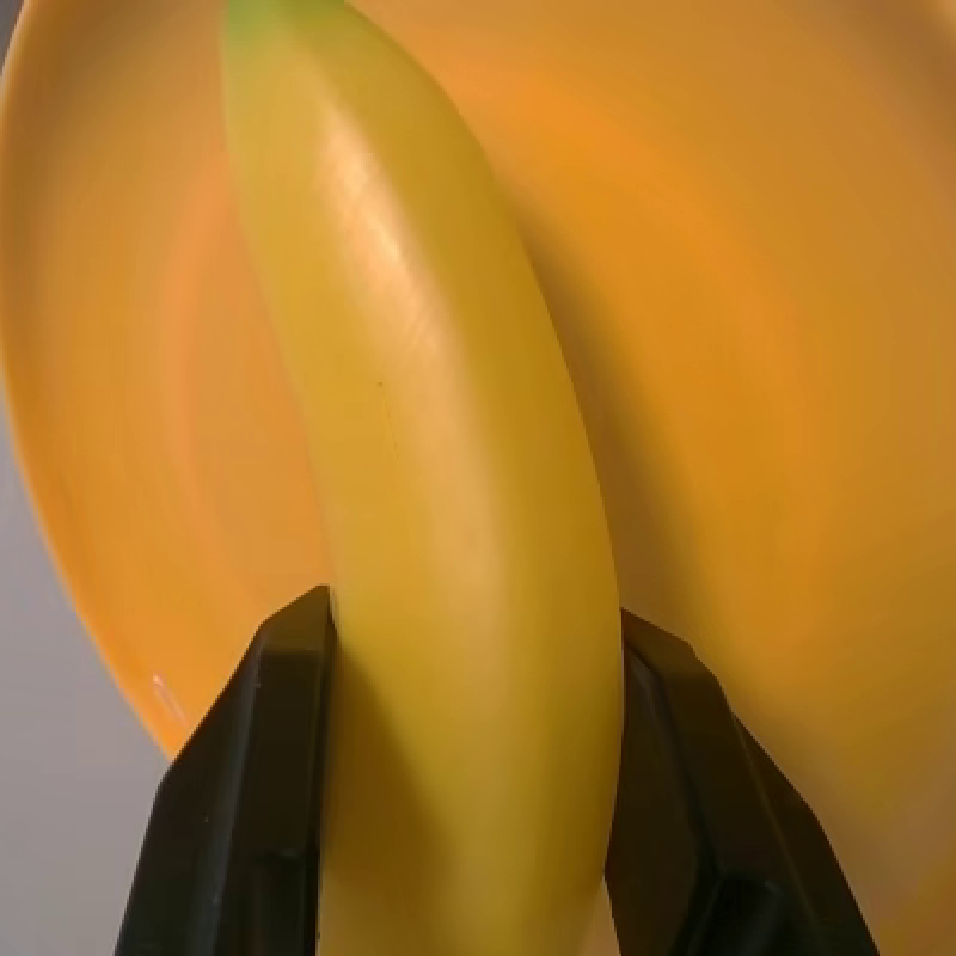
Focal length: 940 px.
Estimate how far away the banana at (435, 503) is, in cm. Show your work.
Actual span ≈ 2.9 cm
Opposite edges: (322, 516), (597, 486)
Span in the image = √((597 − 322)² + (516 − 486)²) = 277 px
Distance = focal length × actual span ÷ span in the image = 940 × 2.9 ÷ 277 = 9.8 cm
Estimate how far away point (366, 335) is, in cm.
9.2
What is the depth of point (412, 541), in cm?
9.3
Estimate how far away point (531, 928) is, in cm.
9.7
